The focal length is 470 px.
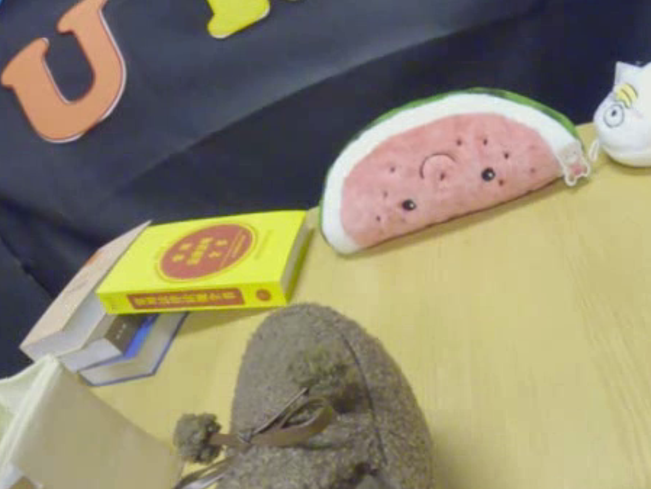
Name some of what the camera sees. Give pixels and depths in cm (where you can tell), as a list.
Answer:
- watermelon-slice plush (445, 167): 46.3 cm
- fuzzy brown shoe (318, 436)

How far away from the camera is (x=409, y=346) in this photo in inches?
14.15

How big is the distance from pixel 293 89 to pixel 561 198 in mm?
496

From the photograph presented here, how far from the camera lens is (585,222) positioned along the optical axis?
39.7 cm

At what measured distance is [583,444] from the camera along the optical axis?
200 mm

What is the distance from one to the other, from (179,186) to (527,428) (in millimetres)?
824

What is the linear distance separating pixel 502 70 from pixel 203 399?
678 millimetres

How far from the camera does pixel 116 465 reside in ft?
1.030

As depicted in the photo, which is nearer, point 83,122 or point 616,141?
point 616,141

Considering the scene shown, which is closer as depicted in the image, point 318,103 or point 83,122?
point 318,103

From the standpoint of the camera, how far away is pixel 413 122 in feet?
1.526

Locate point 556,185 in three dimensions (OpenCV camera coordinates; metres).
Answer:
(0.258, -0.086, 0.487)

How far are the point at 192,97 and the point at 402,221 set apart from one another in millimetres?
525

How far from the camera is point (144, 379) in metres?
0.546

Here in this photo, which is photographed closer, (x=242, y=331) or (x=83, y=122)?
(x=242, y=331)

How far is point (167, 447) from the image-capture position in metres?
0.369

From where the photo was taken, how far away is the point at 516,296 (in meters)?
0.351

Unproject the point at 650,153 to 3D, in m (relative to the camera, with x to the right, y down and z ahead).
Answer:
(0.310, -0.119, 0.375)
